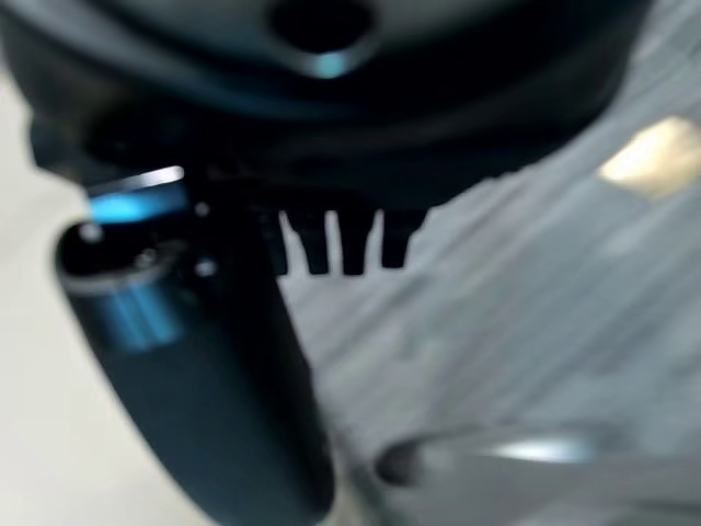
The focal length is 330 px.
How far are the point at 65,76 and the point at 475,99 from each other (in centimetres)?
5.9

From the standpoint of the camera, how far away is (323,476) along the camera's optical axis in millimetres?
73

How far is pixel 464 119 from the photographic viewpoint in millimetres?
56

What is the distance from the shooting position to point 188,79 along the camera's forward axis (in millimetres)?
45

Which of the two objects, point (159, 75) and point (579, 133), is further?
point (579, 133)

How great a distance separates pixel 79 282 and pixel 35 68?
3.0 centimetres

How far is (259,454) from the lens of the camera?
61 mm

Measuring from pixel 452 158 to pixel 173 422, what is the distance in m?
0.07

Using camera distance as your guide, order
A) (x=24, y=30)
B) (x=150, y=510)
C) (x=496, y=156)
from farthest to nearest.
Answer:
(x=150, y=510)
(x=496, y=156)
(x=24, y=30)

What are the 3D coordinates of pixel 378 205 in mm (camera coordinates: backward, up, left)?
(-80, 17, -7)

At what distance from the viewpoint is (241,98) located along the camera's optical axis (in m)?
0.05

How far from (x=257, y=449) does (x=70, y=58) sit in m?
0.07

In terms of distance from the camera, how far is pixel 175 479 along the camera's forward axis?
0.193 ft

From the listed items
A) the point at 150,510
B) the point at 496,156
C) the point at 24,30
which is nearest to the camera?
the point at 24,30

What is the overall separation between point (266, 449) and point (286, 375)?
0.54 inches

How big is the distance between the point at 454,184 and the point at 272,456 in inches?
2.62

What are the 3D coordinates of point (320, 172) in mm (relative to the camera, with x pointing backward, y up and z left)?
(-63, 19, 6)

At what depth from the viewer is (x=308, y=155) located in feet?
0.19

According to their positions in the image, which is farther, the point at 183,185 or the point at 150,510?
the point at 150,510

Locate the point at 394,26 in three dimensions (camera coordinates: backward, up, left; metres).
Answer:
(-0.046, 0.034, -0.006)

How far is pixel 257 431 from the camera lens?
0.06 meters

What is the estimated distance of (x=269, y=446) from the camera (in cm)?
6.2
